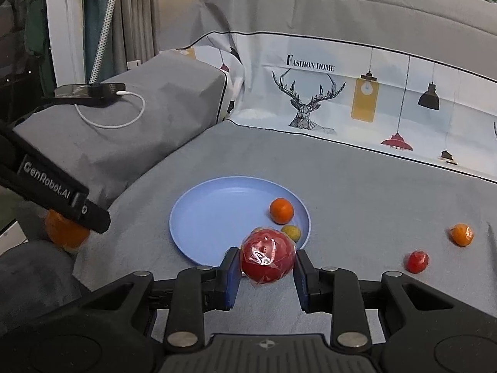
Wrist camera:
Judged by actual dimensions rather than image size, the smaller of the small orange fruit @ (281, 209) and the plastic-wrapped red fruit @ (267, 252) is the plastic-wrapped red fruit.
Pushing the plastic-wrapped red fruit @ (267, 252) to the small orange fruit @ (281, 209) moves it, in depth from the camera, farther
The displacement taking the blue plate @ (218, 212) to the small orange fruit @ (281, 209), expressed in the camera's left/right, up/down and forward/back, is 9.3 cm right, 0.7 cm up and 1.9 cm back.
